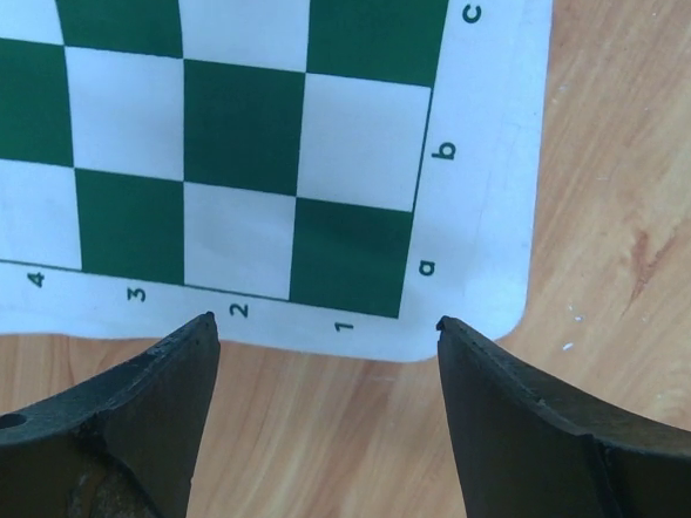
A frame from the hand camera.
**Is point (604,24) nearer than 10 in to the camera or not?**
yes

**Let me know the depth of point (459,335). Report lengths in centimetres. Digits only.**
12.6

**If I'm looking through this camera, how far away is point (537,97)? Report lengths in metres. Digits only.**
0.146

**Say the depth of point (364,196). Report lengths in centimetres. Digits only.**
16.0

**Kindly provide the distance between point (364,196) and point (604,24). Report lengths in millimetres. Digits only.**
81

